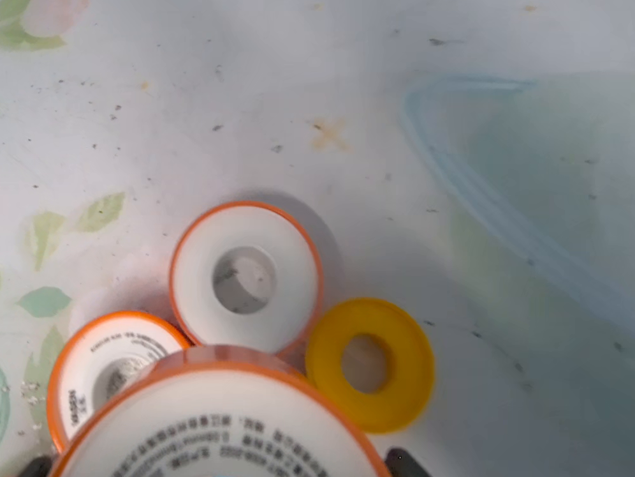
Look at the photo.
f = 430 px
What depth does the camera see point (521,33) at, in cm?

Roughly 29.7cm.

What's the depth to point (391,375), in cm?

Roughly 22.1cm from the viewpoint.

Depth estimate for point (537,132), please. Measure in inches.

The depth is 11.0in.

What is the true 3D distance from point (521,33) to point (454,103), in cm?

6.4cm or so.

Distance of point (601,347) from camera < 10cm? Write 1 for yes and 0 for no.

0

